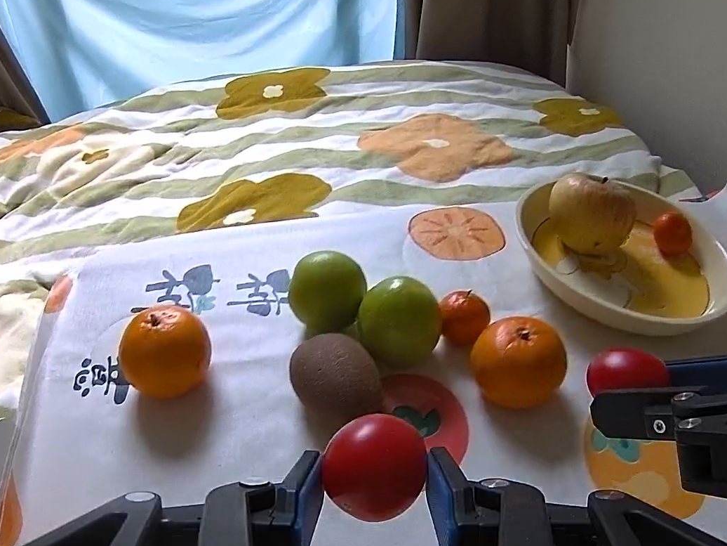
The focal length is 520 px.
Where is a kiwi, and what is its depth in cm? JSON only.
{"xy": [336, 381], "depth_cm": 29.1}
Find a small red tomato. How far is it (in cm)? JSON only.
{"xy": [671, 225], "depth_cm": 40.0}
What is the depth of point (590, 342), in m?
0.351
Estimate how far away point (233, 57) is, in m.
1.416
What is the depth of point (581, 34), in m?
1.279
